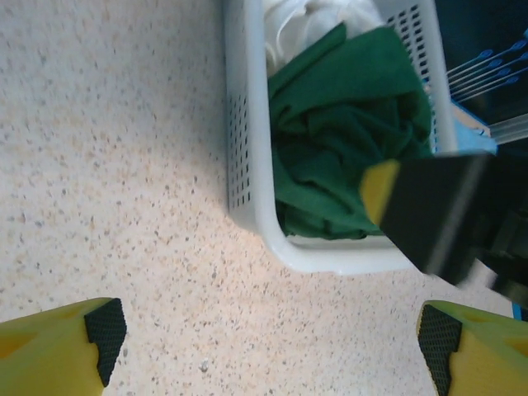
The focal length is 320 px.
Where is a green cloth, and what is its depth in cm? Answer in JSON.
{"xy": [349, 103], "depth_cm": 23.6}
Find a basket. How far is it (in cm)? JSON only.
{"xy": [413, 16], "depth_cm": 39.0}
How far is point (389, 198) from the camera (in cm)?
16.0
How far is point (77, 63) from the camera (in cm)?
23.9
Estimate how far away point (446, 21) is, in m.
0.47
